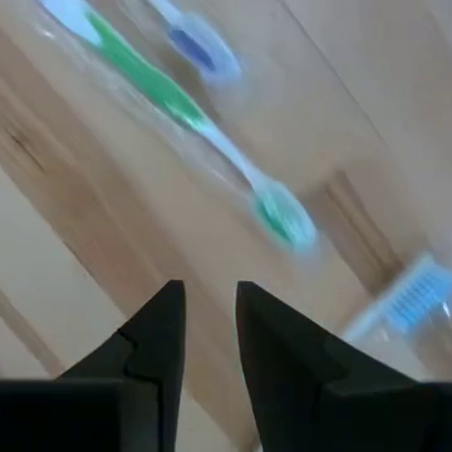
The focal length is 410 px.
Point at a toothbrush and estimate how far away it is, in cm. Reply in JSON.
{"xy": [427, 284], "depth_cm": 16.9}
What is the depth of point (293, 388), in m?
0.067
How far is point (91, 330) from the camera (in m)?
0.178
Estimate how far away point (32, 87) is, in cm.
16.6
